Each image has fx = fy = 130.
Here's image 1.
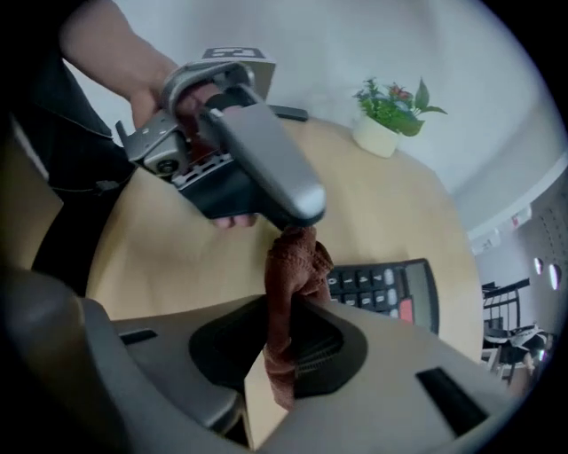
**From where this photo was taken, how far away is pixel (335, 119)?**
328 millimeters.

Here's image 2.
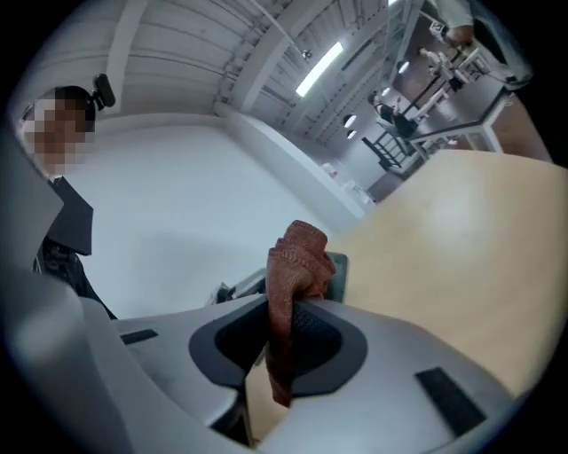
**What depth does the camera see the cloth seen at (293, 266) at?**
98 millimeters.

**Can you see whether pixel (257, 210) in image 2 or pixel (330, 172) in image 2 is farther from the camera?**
Pixel (330, 172) in image 2.

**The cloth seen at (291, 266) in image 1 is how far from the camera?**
95 millimeters.

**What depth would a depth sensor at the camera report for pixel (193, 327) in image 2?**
47 millimeters.

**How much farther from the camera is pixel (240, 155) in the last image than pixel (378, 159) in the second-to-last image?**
970 millimeters.

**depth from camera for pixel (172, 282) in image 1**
107 millimeters.

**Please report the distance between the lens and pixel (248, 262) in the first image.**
132 millimeters.

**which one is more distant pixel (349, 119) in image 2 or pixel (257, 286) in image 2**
Pixel (349, 119) in image 2.

